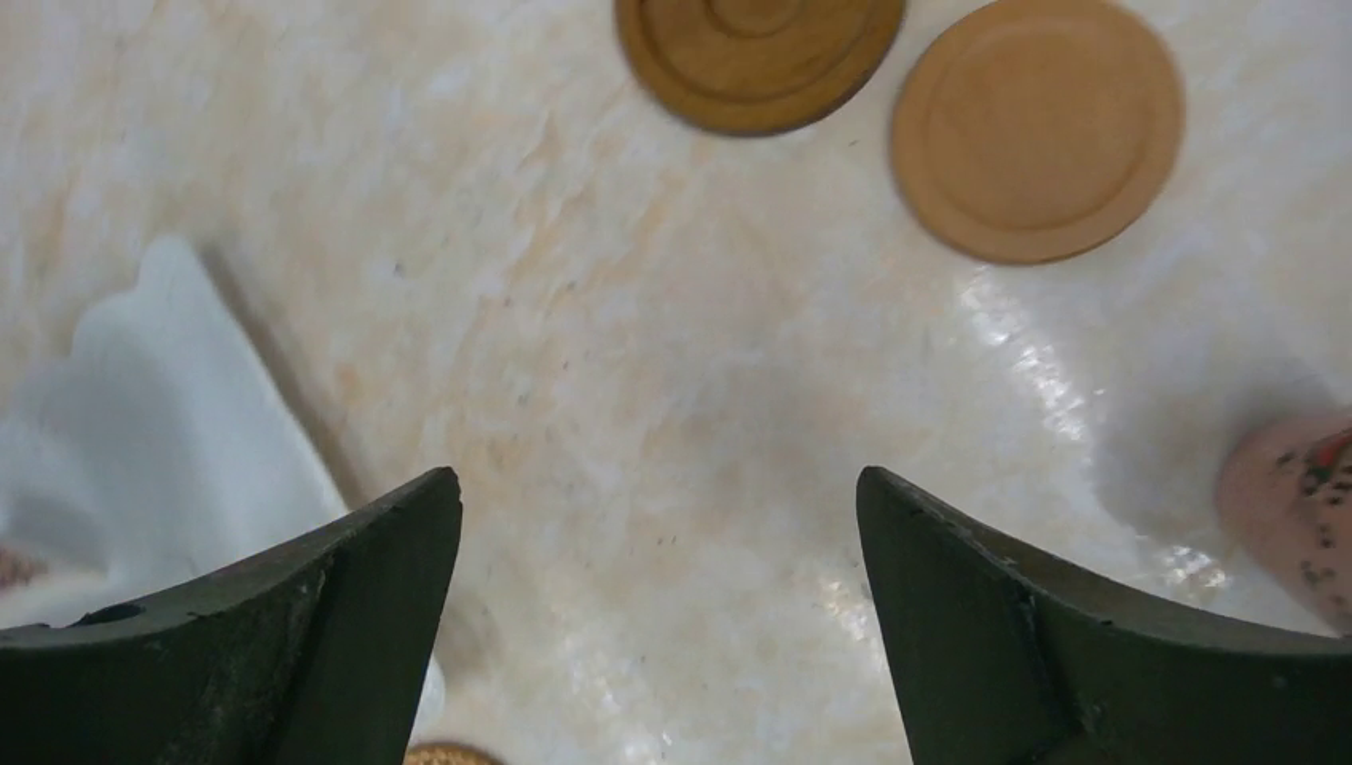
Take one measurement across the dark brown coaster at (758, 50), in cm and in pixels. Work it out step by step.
Actual span: about 9.2 cm
Edges: (630, 68), (877, 68)
Span in pixels = 877 - 630 = 247 px
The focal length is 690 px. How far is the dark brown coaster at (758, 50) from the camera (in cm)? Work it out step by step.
Depth = focal length * actual span / span in pixels = 690 * 9.2 / 247 = 25.7 cm
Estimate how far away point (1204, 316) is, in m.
0.223
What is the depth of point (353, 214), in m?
0.310
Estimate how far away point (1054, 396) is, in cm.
23.5
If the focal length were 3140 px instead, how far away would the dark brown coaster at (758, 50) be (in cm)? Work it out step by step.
Depth = focal length * actual span / span in pixels = 3140 * 9.2 / 247 = 117.0 cm
